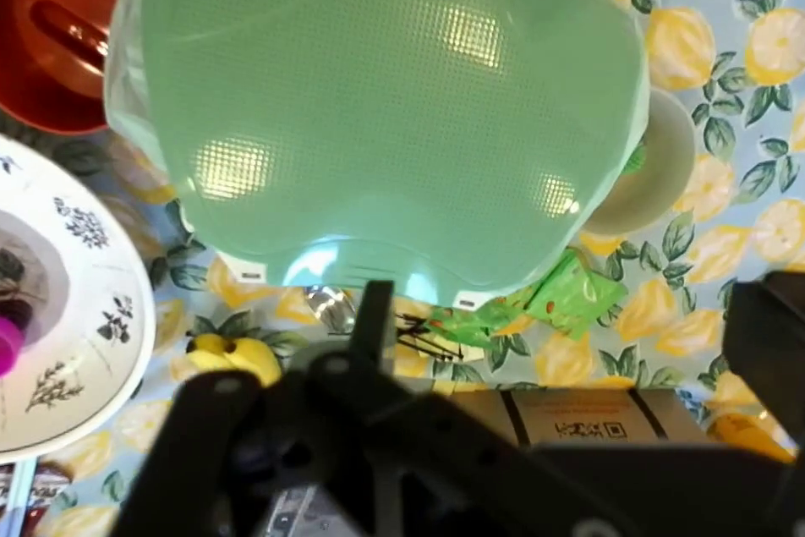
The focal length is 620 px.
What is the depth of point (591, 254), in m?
0.678
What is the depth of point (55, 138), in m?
0.538
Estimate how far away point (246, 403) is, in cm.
10.4
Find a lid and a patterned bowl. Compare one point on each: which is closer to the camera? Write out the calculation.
Lid: at (397, 68), depth ≈ 32.3 cm
Patterned bowl: at (17, 246), depth ≈ 56.4 cm
Depths: 32.3 < 56.4
Closer to the camera: lid
